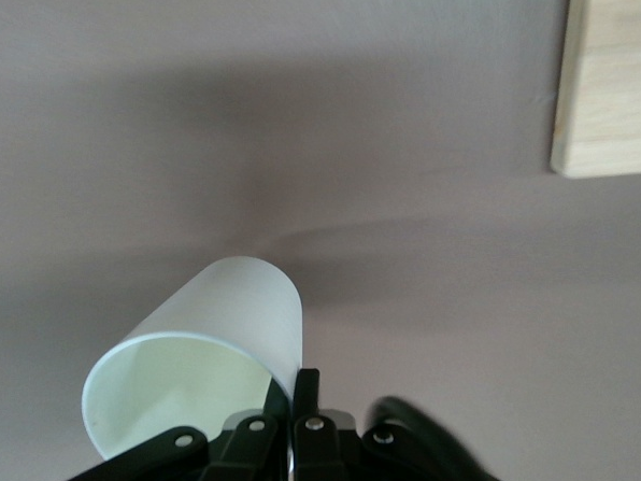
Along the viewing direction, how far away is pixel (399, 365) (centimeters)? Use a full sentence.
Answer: From where the picture was taken, pixel (399, 365) is about 26 centimeters away.
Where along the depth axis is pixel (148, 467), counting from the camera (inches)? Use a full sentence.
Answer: The camera is separated from pixel (148, 467) by 4 inches.
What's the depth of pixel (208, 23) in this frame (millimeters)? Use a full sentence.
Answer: Relative to the camera, pixel (208, 23) sits at a depth of 181 millimeters.
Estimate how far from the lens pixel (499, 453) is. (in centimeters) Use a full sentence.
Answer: Pixel (499, 453) is at a depth of 29 centimeters.
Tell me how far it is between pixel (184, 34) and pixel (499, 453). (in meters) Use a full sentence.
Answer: Measured point to point, pixel (184, 34) and pixel (499, 453) are 0.32 meters apart.
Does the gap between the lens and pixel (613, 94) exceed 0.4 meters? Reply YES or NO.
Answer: NO
